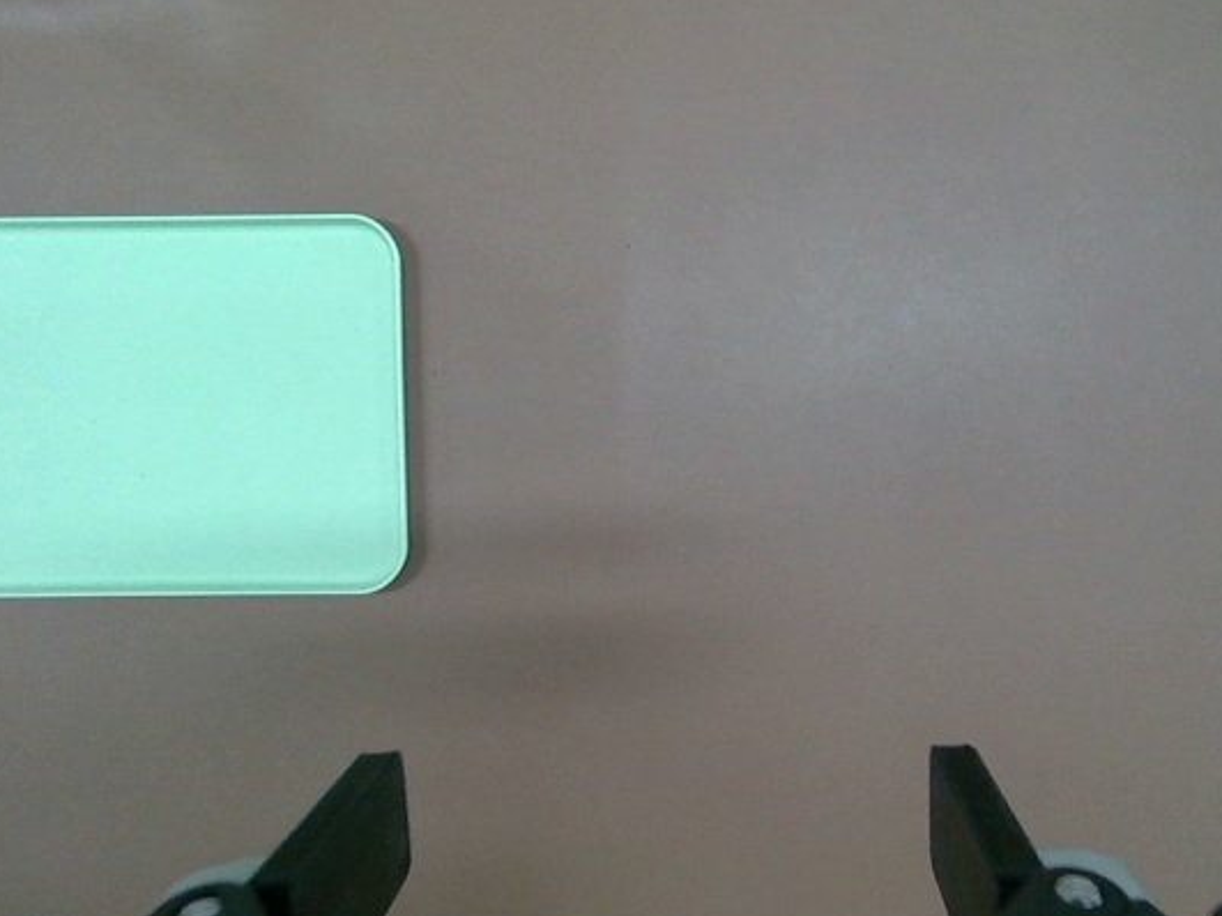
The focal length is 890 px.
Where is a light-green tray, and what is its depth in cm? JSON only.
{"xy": [199, 387], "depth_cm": 63.0}
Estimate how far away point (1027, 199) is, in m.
0.625
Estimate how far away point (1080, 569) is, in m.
0.638
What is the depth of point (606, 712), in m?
0.645
